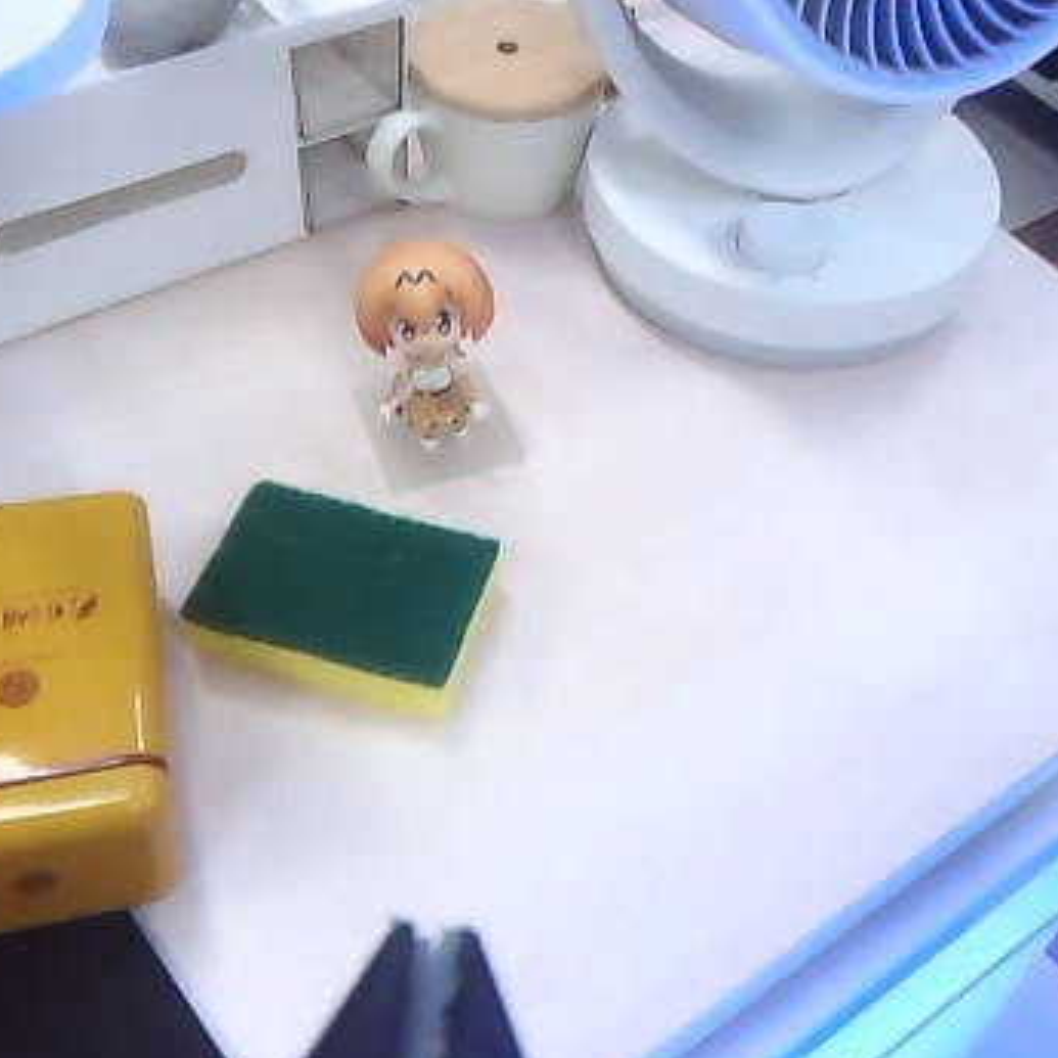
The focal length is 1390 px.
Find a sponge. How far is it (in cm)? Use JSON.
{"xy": [338, 596], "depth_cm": 52.2}
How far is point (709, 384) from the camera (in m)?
0.657
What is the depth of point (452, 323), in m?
0.561
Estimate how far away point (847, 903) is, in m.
0.484
